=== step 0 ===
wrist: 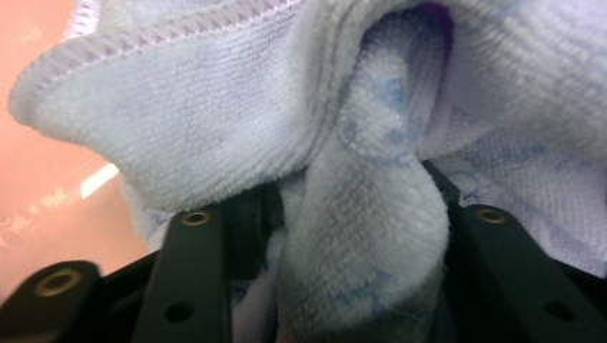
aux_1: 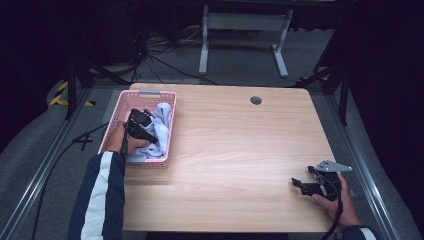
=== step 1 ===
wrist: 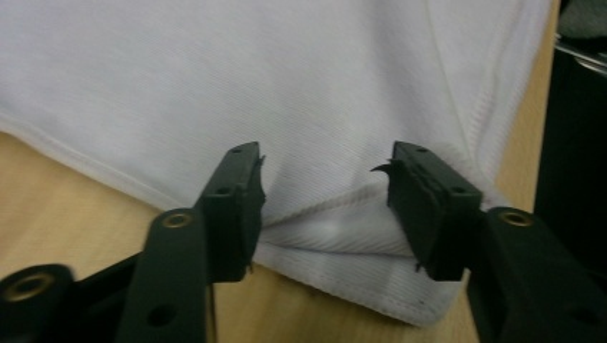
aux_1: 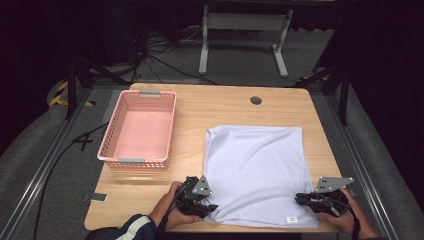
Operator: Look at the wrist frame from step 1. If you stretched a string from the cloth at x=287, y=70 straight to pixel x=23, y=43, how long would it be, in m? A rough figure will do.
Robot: 0.12 meters
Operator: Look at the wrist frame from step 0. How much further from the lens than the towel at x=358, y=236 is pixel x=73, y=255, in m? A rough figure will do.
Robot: 0.06 meters
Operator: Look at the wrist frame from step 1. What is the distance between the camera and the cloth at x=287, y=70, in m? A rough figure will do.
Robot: 0.13 meters
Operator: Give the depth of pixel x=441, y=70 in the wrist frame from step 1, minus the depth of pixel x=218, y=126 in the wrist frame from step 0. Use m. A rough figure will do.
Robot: 0.06 meters
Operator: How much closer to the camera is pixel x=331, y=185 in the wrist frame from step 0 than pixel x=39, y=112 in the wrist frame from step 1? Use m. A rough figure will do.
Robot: 0.06 meters
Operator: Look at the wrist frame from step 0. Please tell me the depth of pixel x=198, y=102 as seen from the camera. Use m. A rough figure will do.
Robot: 0.08 meters
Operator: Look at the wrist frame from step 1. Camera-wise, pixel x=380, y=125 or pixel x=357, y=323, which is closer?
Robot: pixel x=357, y=323
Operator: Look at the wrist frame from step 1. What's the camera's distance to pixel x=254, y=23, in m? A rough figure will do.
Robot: 0.15 meters
